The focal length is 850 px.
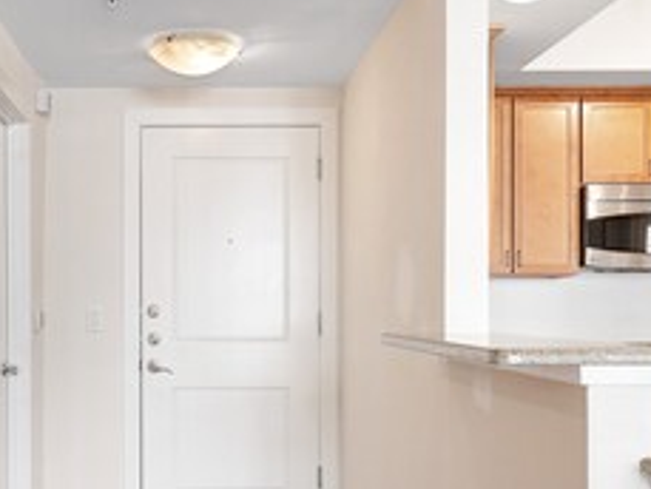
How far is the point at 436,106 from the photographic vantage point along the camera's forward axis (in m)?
2.67

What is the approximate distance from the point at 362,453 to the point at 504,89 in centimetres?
185

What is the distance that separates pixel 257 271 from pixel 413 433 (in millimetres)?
1474

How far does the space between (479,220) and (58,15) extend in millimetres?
1657

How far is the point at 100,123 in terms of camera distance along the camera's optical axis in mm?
3973

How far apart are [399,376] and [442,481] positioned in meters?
0.57

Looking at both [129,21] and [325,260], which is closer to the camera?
[129,21]

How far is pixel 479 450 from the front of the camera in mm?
2237

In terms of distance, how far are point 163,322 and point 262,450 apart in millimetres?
781

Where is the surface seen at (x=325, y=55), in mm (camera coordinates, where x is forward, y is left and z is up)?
(3640, 23, 771)

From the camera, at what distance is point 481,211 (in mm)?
2616

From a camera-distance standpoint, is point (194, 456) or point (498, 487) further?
point (194, 456)

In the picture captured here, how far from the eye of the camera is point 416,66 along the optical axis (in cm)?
289

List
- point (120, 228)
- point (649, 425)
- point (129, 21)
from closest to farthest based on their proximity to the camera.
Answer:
point (649, 425) < point (129, 21) < point (120, 228)

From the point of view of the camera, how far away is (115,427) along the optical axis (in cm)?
388

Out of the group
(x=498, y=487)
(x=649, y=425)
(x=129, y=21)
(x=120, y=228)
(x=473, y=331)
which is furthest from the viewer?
(x=120, y=228)

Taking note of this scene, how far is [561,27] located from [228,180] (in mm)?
1540

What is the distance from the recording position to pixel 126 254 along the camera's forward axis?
155 inches

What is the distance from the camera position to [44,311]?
3818mm

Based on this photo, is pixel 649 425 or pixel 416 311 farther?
pixel 416 311

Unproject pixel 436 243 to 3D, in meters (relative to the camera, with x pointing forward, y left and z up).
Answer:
(2.64, -0.31, 0.00)

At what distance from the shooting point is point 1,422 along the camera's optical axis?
3.32 meters

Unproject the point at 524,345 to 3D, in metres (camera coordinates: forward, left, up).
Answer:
(1.79, -0.39, -0.21)
